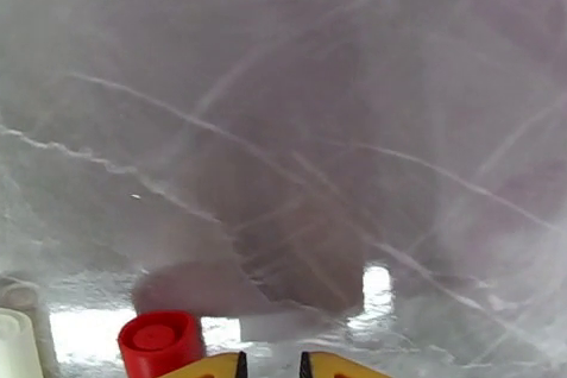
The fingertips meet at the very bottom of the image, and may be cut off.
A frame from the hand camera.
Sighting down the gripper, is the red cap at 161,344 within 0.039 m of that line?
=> Yes.
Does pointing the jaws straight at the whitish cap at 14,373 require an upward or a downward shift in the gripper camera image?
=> down
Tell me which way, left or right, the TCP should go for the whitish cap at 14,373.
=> left
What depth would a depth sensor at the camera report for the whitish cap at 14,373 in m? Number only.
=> 0.095
